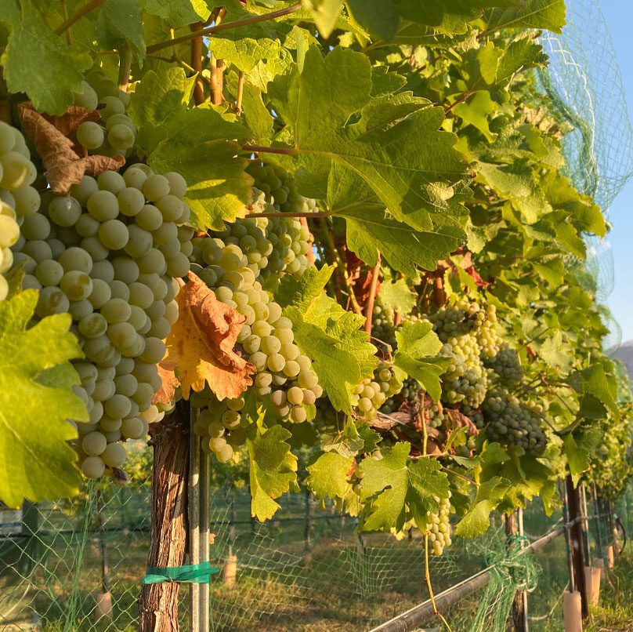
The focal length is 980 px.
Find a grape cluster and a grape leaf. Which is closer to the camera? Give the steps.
Grape cluster: pixel (112, 293), depth ≈ 52.6 cm
Grape leaf: pixel (368, 140), depth ≈ 62.6 cm
Comparison: 52.6 < 62.6
Answer: grape cluster
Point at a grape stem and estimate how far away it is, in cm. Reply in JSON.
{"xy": [197, 63], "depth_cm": 73.2}
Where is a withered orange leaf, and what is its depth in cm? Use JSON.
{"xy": [206, 343], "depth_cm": 63.5}
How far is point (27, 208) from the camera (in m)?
0.493
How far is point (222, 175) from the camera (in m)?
0.643
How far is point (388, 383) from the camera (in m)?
0.989
